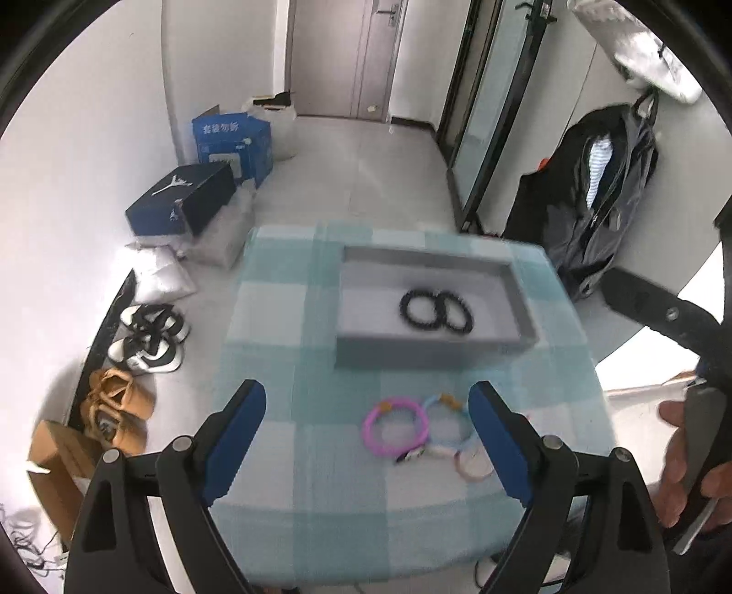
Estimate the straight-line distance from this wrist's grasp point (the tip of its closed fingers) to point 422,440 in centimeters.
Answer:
11.1

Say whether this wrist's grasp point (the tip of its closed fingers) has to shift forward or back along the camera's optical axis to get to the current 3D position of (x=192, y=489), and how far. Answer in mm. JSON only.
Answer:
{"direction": "back", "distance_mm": 81}

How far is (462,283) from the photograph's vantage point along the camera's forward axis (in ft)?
0.978

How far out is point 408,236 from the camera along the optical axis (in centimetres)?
36.5

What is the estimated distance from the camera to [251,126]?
3.068ft

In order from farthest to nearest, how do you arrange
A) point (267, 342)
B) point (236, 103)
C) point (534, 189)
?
point (236, 103) > point (534, 189) > point (267, 342)

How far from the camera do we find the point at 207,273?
0.810 m

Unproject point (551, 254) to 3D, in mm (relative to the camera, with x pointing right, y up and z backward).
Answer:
(342, 107, -431)

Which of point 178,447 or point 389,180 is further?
point 389,180

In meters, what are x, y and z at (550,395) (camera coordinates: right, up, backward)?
(0.205, -0.093, -0.256)

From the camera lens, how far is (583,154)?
0.259 meters

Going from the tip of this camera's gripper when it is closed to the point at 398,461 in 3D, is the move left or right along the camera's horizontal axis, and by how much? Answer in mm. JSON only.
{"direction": "right", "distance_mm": 27}

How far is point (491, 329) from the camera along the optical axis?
293mm

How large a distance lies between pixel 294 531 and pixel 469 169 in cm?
132.5

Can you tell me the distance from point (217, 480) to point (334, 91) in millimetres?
2427

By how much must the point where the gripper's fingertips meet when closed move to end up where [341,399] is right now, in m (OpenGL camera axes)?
(-0.021, -0.040, -0.103)

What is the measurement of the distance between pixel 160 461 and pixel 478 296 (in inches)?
12.95

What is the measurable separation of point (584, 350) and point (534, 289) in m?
0.115

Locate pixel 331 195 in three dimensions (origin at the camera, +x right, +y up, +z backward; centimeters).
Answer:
(-15.0, 50.7, -115.1)

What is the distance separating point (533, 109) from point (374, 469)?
1.025 m

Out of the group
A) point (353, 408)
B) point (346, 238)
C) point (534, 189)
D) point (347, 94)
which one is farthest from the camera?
point (347, 94)

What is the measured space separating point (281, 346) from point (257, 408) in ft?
0.520

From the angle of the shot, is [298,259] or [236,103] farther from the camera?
[236,103]

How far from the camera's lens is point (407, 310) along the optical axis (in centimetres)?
28.7

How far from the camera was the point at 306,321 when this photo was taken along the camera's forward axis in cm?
27.2

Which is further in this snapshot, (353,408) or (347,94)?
(347,94)

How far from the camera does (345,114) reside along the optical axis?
186.5cm
